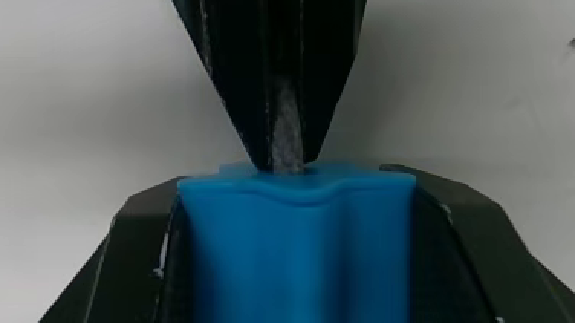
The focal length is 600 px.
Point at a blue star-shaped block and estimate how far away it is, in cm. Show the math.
Location: (297, 276)
Edges: (195, 294), (409, 286)
Size in the image = sqrt((409 - 195)^2 + (294 - 286)^2) = 214 px
Real size ≈ 2.9 cm
Distance from the camera = focal length * real size / size in the image = 600 * 2.9 / 214 = 8.1 cm
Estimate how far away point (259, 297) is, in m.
0.078
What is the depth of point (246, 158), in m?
0.102
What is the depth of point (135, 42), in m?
0.102
